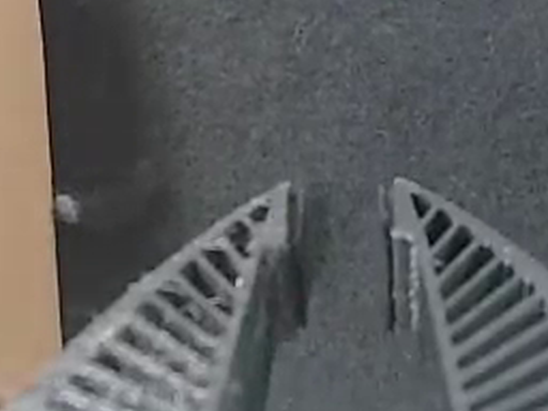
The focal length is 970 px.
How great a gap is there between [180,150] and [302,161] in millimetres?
30

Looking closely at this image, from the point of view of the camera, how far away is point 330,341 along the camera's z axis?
0.207m

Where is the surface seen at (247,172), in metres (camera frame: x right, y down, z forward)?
(-0.006, -0.008, 0.230)

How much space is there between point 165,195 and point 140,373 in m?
0.132

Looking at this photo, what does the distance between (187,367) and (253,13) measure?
0.537ft

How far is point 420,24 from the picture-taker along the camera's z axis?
0.239 metres

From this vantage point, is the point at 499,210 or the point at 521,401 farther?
the point at 499,210

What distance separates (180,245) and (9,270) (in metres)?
0.041

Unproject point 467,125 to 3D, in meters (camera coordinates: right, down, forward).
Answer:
(0.045, -0.018, 0.224)

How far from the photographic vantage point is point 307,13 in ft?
0.816

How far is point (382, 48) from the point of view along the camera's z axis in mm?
239

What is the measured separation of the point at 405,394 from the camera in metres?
0.199

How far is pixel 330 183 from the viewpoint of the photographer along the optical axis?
0.736 feet

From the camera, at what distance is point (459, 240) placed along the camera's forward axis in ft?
0.409

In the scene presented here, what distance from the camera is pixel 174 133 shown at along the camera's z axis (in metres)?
0.240

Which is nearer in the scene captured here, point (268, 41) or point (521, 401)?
point (521, 401)

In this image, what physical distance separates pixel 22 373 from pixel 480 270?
0.327 ft

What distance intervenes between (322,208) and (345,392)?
42 mm

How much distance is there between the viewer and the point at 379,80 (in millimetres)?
235

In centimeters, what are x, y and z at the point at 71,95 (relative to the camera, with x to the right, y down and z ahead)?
(-5.1, -2.8, 25.2)
